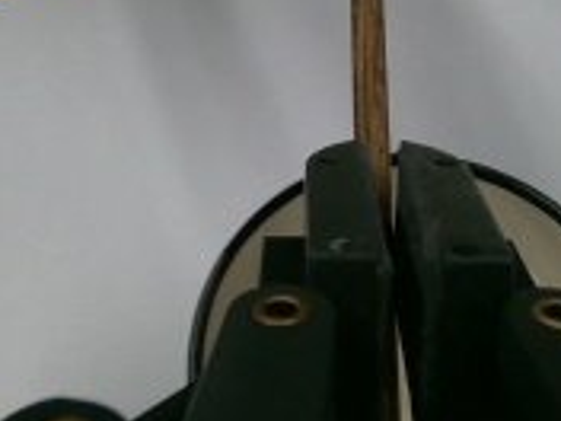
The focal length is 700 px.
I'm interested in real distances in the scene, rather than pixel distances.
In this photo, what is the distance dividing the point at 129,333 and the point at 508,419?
191 mm

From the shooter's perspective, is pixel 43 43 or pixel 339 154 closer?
pixel 339 154

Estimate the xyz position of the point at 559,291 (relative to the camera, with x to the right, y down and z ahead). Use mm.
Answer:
(29, 9, 73)

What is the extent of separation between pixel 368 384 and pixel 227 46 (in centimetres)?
23.4

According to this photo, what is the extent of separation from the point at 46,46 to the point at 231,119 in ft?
0.311

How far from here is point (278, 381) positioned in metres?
0.062

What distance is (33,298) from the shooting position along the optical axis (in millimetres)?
256

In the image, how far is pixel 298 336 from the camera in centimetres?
6.8

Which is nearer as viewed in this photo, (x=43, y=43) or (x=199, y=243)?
(x=199, y=243)

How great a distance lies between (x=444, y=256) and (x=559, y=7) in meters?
0.246

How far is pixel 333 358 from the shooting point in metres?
0.065

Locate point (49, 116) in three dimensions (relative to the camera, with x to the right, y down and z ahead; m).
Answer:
(-0.095, -0.039, 0.288)

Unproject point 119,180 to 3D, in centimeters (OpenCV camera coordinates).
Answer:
(-6.2, -1.2, 27.2)

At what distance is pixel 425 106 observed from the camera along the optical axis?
26.8 cm

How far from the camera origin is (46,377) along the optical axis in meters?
0.243

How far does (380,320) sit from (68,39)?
26.5 centimetres

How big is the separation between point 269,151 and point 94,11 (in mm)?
112

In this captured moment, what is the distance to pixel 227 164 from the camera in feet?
0.880

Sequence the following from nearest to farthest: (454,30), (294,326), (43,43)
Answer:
(294,326) < (454,30) < (43,43)

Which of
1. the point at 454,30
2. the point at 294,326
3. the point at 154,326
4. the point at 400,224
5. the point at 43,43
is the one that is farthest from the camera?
the point at 43,43

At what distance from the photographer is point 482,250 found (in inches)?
2.94

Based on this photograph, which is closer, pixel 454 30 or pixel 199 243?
pixel 199 243

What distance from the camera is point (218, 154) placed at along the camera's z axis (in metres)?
0.271
